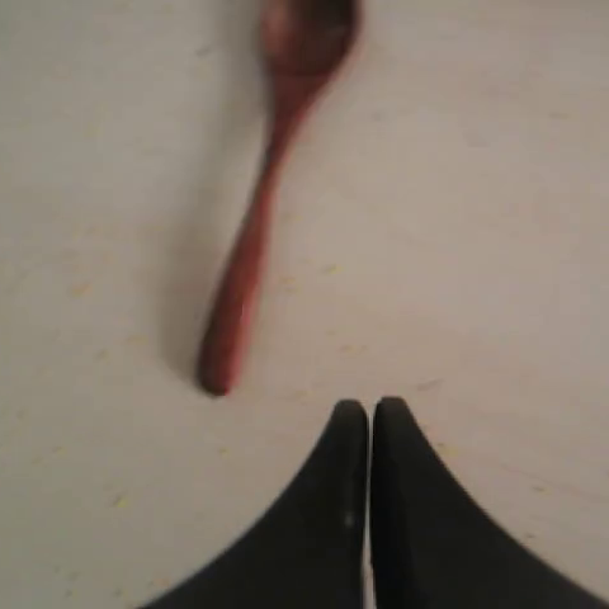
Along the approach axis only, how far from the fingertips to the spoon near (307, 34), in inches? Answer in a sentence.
To be level with the spoon near (307, 34), the gripper must still advance 6.7in.
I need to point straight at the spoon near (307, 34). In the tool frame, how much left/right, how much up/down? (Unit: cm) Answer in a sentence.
To line the gripper up with the spoon near (307, 34) in its own frame, it should move 2.4cm left and 7.5cm up.
